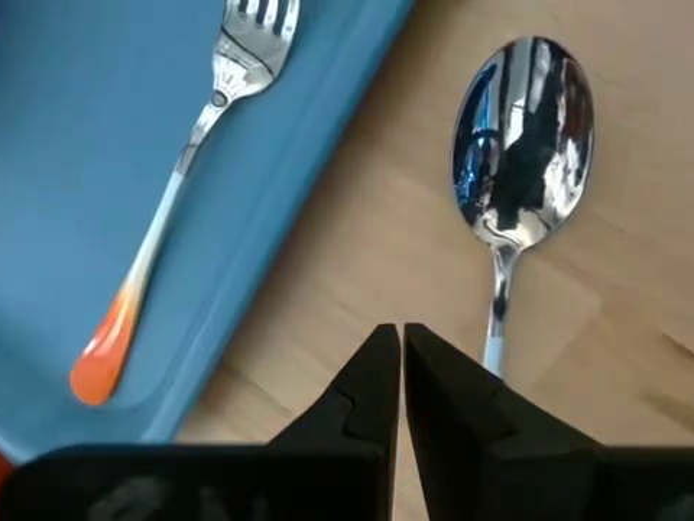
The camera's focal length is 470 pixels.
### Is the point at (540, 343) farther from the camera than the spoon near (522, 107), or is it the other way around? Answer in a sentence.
The point at (540, 343) is further away.

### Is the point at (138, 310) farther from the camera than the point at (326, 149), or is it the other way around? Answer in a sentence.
The point at (138, 310) is further away.

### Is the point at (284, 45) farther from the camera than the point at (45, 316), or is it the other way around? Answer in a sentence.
The point at (45, 316) is further away.

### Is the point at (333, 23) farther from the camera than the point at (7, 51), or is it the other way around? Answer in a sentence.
The point at (7, 51) is further away.

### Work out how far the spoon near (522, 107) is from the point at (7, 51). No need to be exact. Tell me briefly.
201 mm

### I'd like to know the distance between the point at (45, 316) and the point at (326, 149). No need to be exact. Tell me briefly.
Looks like 160 mm.

